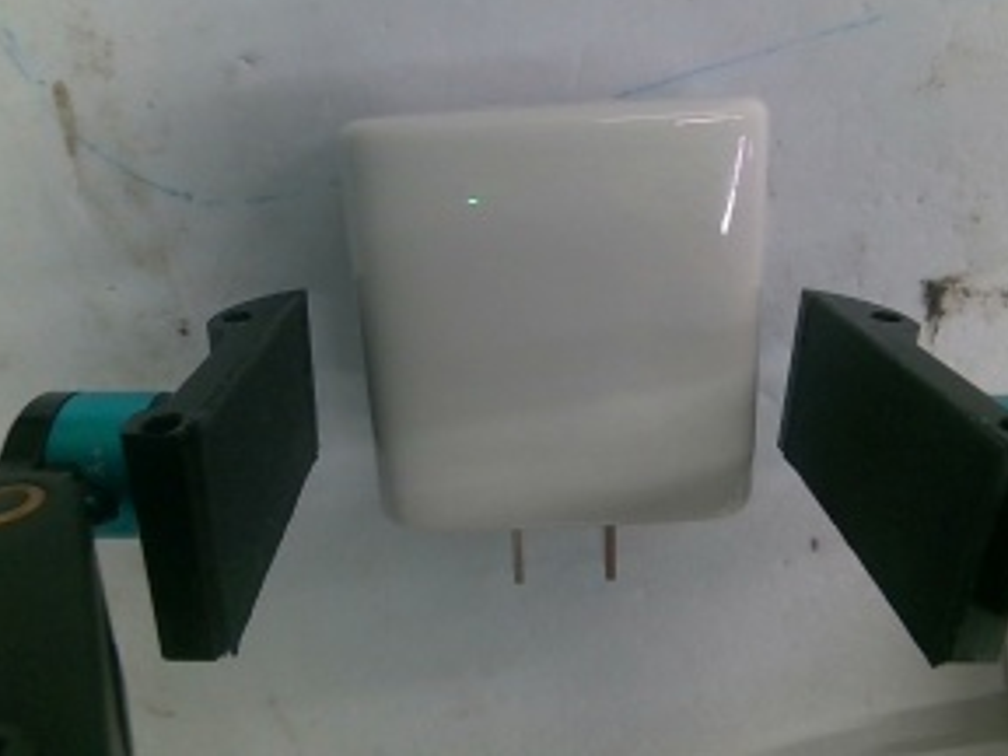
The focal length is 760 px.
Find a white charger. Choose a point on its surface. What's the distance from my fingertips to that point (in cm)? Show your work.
Where the fingertips would meet: pixel (551, 349), depth ≈ 11.2 cm
White charger: pixel (558, 222), depth ≈ 8.4 cm
Ahead = object depth - fingertip depth = 8.4 - 11.2 = -2.8 cm
Right of the fingertips ≈ -0.2 cm
Down from the fingertips ≈ -1.4 cm
Straight-line distance = √(ahead² + right² + down²) = √((-2.8)² + (-0.2)² + (-1.4)²) = 3.1 cm
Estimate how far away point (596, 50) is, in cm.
9.9
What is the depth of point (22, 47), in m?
0.102
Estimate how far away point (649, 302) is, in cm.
8.6
